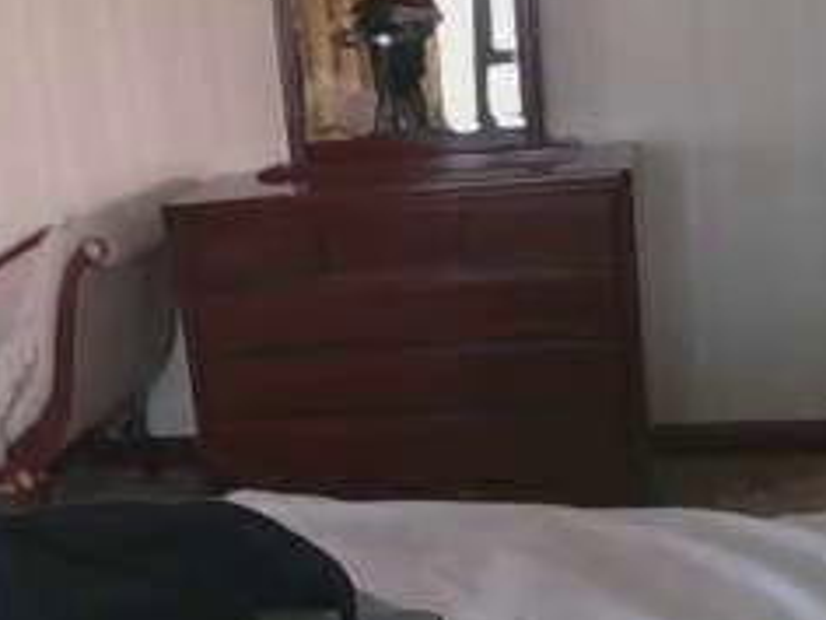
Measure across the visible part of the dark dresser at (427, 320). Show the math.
Real size ~ 112.9 cm
Edges: (184, 312), (639, 328)
Apparent size = sqrt((639 - 184)**2 + (328 - 312)**2) = 455 px
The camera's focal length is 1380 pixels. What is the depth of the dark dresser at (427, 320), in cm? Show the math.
Depth = focal length * real size / apparent size = 1380 * 112.9 / 455 = 342.4 cm
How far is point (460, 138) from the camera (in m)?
3.69
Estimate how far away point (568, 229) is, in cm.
323.4
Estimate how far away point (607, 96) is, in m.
3.59
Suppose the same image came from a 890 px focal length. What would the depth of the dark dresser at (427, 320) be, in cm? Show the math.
Depth = focal length * real size / apparent size = 890 * 112.9 / 455 = 220.8 cm
